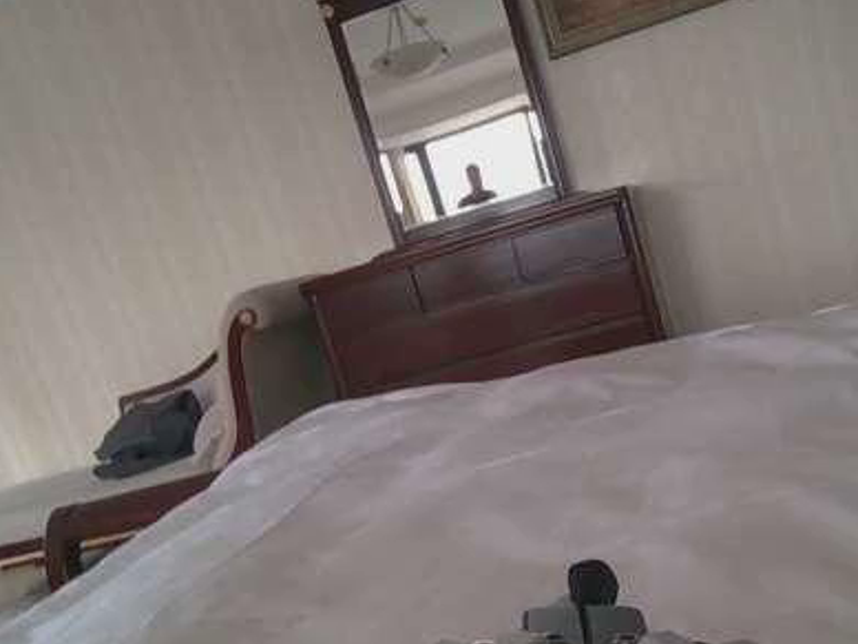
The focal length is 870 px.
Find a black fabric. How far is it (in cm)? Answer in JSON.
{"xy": [151, 437], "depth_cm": 310.8}
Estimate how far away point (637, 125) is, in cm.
309.8
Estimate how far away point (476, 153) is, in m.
3.179
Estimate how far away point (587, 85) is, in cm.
309.3
